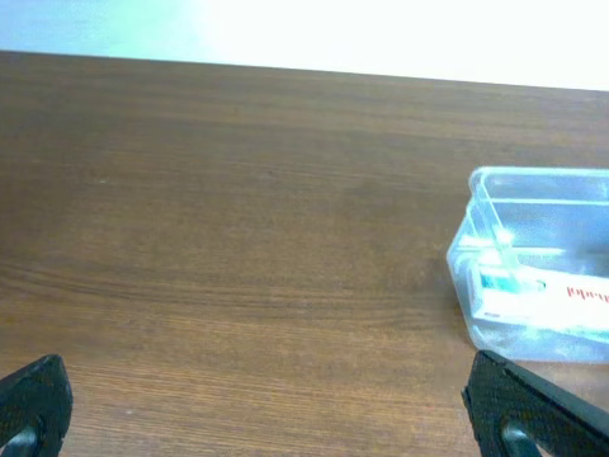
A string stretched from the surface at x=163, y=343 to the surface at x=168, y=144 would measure 25.8 centimetres.
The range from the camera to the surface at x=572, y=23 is 57.6 centimetres.
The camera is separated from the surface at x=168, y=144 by 48.7 centimetres.
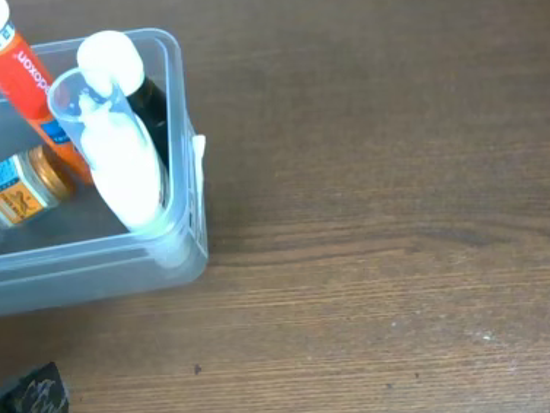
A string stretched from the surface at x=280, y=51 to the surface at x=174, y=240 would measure 21.6 centimetres.
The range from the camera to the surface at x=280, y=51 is 39.1 centimetres.
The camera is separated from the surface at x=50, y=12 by 43.6 centimetres.
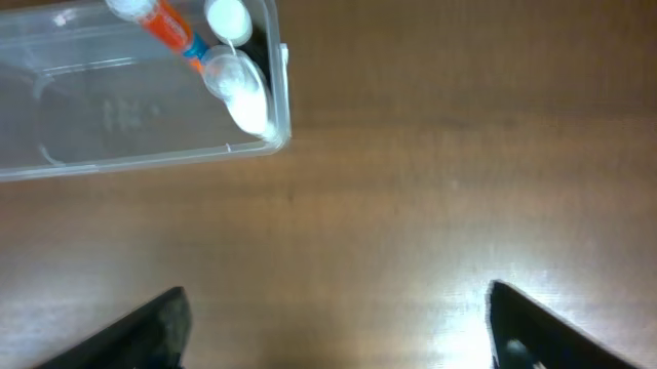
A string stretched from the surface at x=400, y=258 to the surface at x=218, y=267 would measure 20.4 centimetres.
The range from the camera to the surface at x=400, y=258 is 36.2 centimetres.
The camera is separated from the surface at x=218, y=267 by 37.6 centimetres.
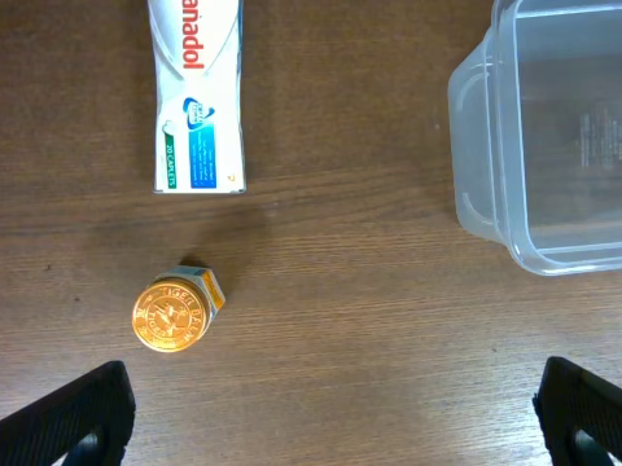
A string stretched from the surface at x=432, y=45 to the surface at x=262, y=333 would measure 22.0 centimetres.
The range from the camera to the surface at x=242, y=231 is 27.6 centimetres.
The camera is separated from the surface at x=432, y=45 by 27.0 centimetres.
